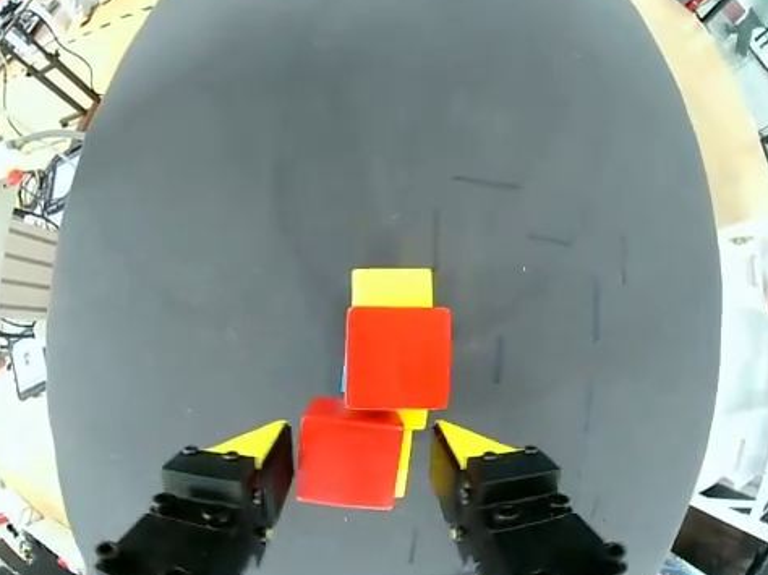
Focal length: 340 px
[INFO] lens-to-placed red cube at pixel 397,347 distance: 9.4 cm
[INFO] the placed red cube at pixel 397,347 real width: 2.9 cm
